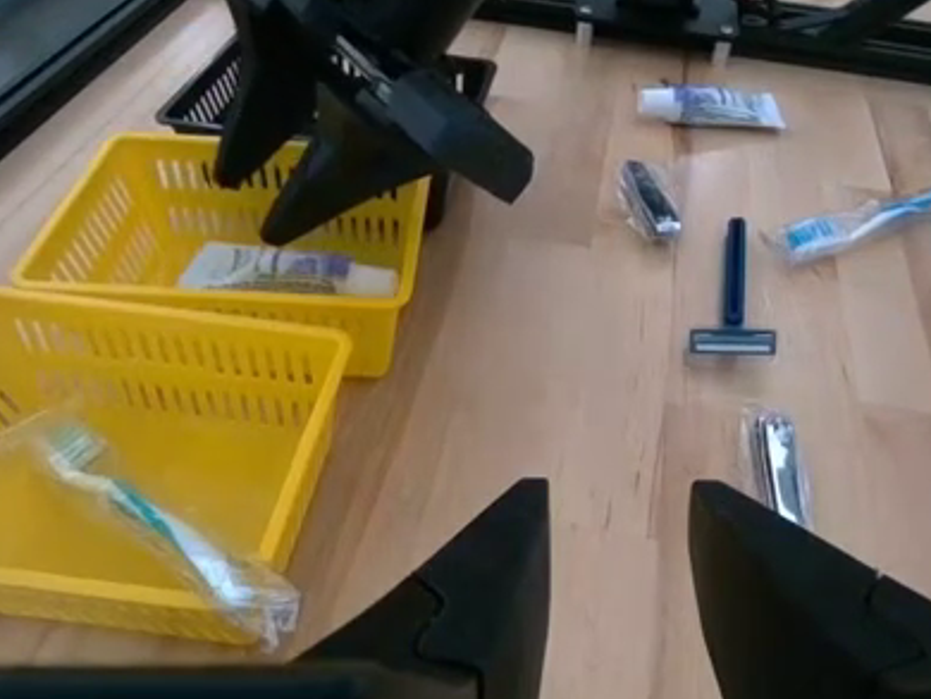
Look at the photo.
Prompt: You're trying to reach the wrapped toothbrush @ x=142, y=516. Move left or right? Tell me briefly.
Response: Left.

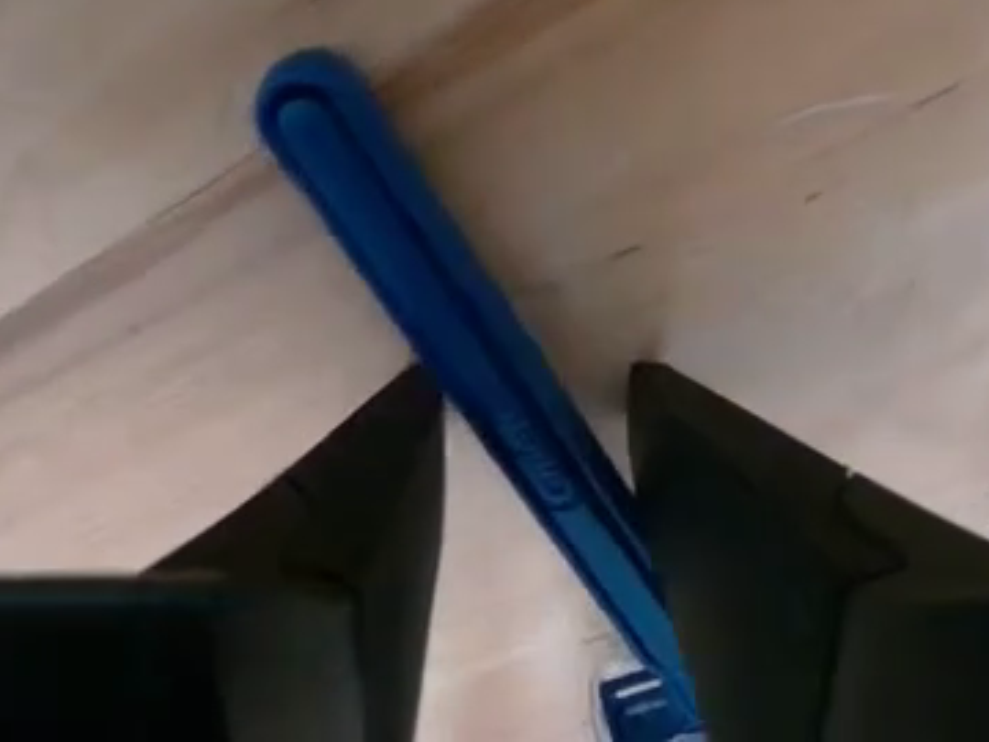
Prompt: You're trying to reach the blue razor @ x=440, y=314. Move left or right? Tell me briefly.
Response: Left.

